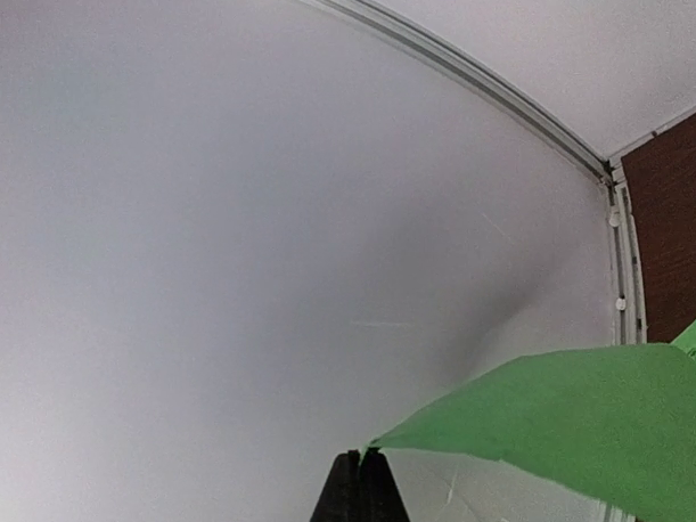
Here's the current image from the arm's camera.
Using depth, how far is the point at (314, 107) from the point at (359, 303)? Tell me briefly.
18.4 centimeters or so.

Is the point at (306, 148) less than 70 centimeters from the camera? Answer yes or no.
yes

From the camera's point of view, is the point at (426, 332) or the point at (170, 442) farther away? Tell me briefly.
The point at (426, 332), by depth.

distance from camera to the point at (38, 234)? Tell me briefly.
It's about 21.0 centimeters away.

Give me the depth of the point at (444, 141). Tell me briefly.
The point at (444, 141) sits about 39.2 centimeters away.

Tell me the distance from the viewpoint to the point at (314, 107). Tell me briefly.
Approximately 33.6 centimeters.

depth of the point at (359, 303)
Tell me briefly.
Roughly 29.4 centimeters.

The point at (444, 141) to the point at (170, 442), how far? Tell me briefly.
Roughly 37.5 centimeters.

